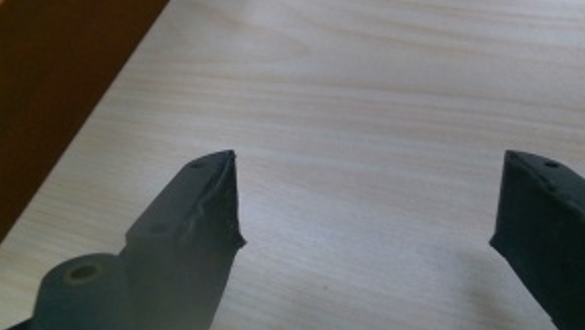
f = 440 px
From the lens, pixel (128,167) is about 16 cm away.
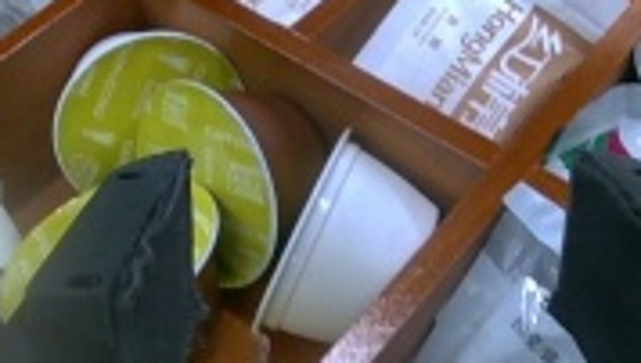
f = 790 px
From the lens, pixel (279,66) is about 20 cm away.
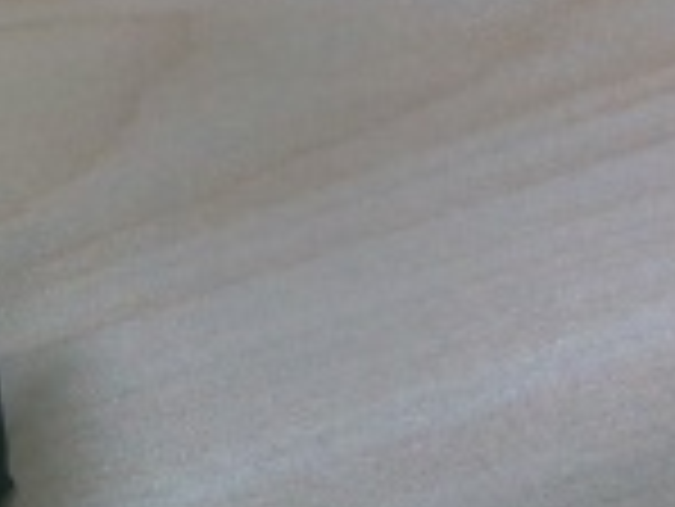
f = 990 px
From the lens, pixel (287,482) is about 10 cm away.
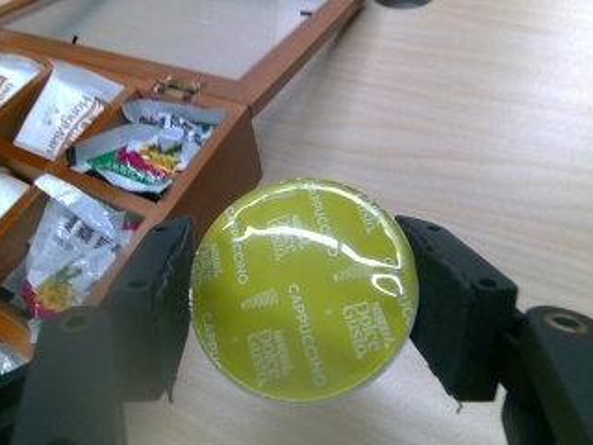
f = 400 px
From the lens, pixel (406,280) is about 9 cm away.
